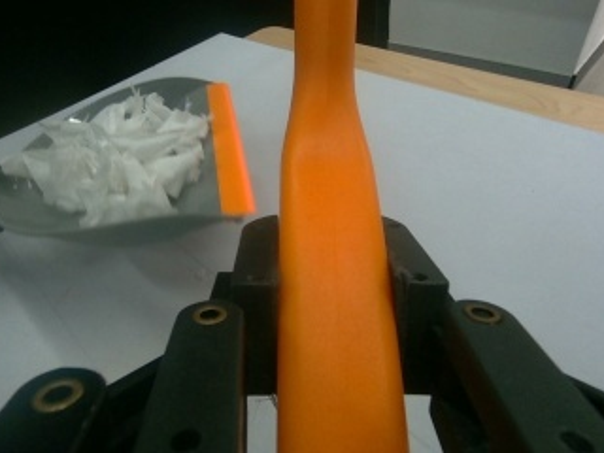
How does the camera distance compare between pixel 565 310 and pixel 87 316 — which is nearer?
pixel 565 310

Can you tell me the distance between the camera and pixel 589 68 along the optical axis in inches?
62.16

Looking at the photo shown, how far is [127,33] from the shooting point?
52.8 cm

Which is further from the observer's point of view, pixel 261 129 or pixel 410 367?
pixel 261 129

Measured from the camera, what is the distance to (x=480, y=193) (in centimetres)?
31.4

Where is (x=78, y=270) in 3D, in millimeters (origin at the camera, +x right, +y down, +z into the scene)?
(-166, 33, 297)

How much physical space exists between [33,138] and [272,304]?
0.482 metres

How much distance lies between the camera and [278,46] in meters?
0.595

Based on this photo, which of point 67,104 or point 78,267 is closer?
point 78,267

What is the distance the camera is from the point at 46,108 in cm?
48.8

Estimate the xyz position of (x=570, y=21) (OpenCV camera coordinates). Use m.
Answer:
(0.884, -0.675, 1.380)

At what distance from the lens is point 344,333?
0.252ft

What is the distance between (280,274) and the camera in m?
0.086

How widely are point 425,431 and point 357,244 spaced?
0.515 ft

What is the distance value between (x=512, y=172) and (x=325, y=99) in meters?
0.263

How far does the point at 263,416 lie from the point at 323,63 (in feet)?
0.580

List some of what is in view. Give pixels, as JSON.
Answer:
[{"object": "dustpan", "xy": [197, 189]}]

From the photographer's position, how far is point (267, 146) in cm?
38.5
